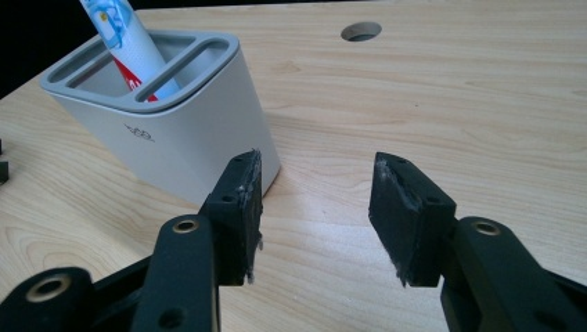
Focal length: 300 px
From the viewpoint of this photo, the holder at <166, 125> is 15.4 centimeters away.
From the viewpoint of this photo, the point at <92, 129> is 21.9 centimeters away.
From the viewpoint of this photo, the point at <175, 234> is 6.6 centimeters away.
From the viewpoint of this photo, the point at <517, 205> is 19.0 centimeters away.
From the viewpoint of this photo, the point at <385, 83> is 29.7 centimeters away.
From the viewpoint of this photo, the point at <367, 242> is 19.7 centimeters away.
